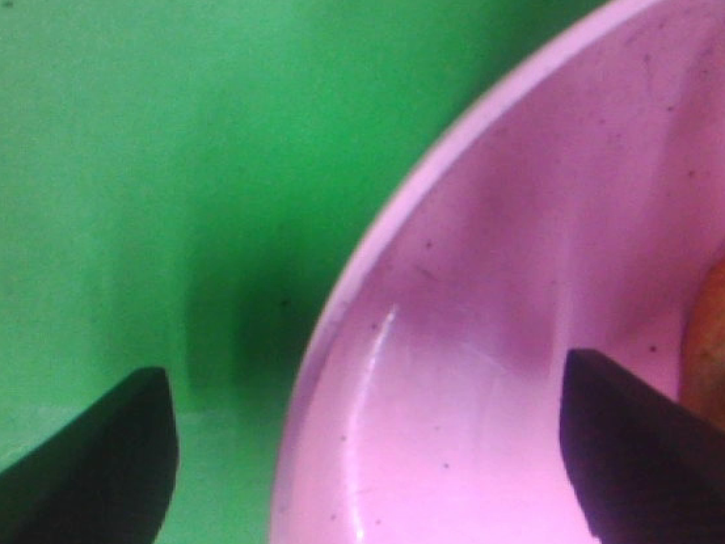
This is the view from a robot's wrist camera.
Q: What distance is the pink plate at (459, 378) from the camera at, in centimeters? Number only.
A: 12.8
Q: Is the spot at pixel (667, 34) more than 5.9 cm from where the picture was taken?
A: yes
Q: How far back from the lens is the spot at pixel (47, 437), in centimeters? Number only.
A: 8.6
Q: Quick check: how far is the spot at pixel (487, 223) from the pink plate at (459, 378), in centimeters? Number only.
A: 3.1
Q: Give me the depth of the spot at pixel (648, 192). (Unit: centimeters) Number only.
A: 11.9
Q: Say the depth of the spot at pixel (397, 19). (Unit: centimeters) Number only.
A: 11.0
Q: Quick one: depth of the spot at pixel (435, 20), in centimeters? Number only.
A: 11.0
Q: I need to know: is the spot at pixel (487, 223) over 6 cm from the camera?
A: yes
